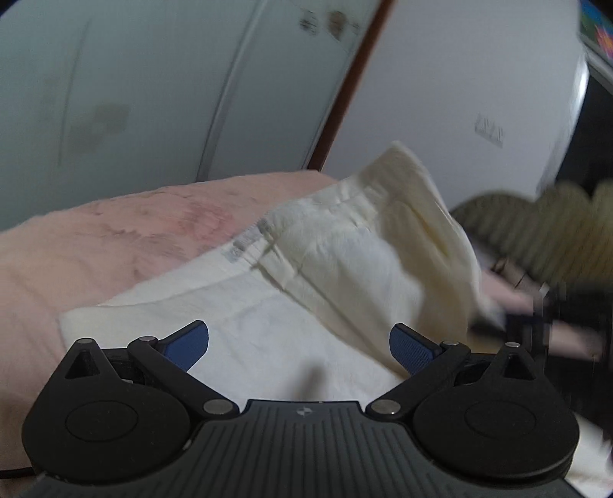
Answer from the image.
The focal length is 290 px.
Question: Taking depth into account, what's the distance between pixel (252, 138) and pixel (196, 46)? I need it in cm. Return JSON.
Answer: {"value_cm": 48.0}

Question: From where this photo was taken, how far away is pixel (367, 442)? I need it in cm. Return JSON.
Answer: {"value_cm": 4.9}

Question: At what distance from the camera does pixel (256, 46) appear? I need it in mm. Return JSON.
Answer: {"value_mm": 711}

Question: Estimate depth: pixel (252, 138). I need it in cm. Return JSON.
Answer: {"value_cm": 100.6}

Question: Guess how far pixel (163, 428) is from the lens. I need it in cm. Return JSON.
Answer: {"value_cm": 4.9}

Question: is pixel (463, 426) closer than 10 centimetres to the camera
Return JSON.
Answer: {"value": true}

